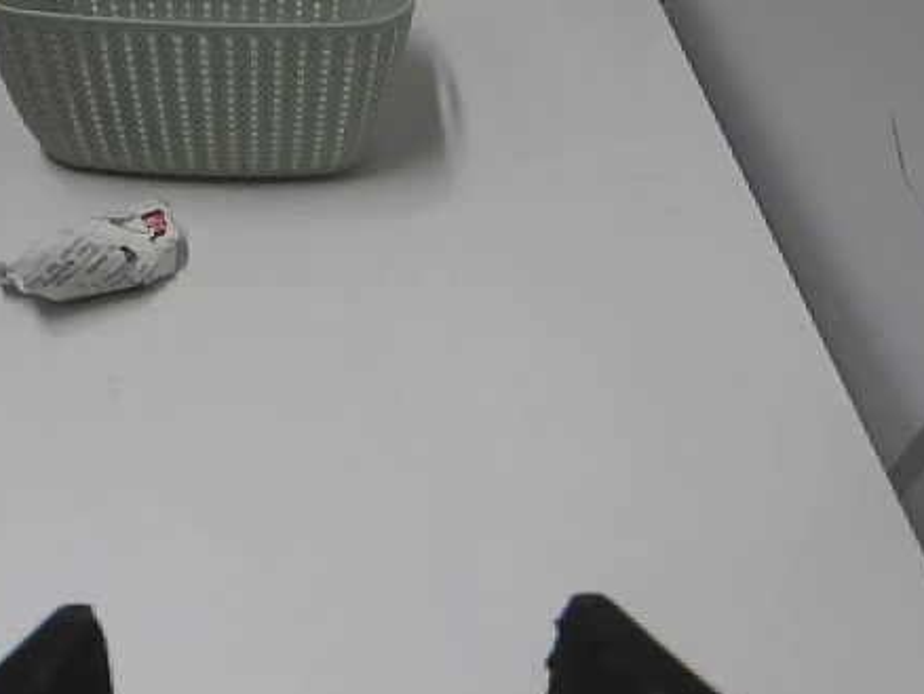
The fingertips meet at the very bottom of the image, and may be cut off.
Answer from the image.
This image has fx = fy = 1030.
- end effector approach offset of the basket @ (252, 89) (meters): 0.40
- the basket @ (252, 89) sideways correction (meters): 0.03 to the left
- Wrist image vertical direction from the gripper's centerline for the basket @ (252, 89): up
